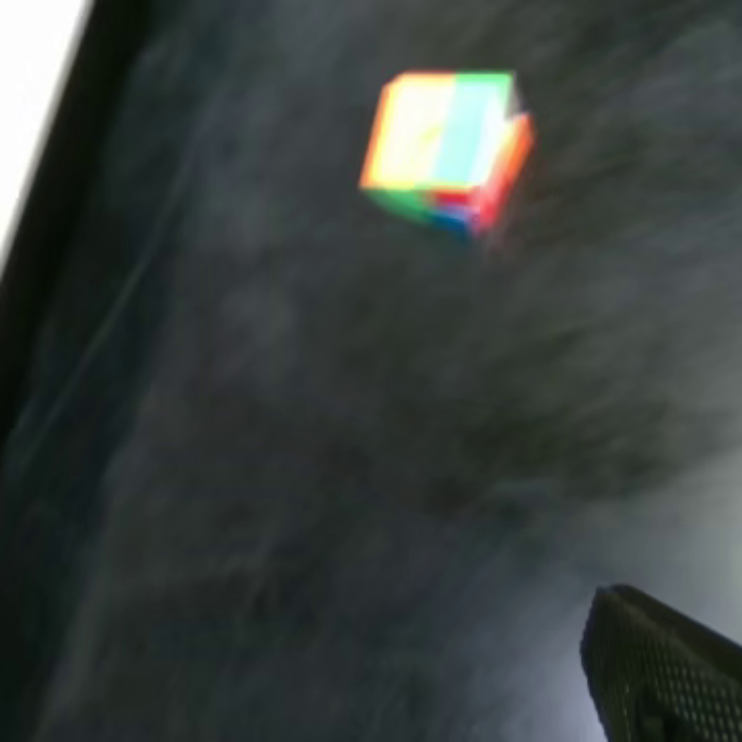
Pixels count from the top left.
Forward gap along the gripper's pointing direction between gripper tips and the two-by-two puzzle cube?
0.228 m ahead.
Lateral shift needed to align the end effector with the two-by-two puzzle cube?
Roughly 0.070 m right for the two-by-two puzzle cube.
